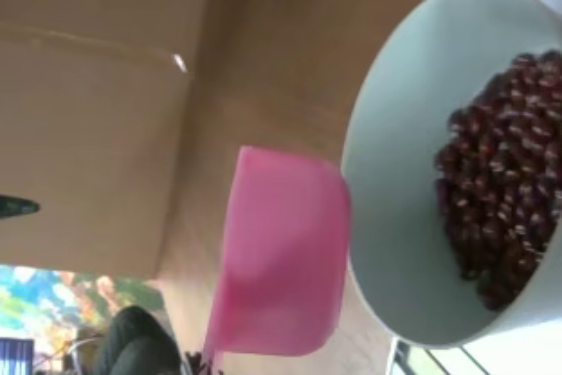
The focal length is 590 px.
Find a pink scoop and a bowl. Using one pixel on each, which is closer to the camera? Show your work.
Pink scoop: pixel (278, 301), depth: about 11.0 cm
Bowl: pixel (481, 22), depth: about 20.6 cm
Depths: 11.0 < 20.6
Answer: pink scoop
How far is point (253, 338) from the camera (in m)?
0.111
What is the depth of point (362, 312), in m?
0.385
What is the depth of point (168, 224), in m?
1.026
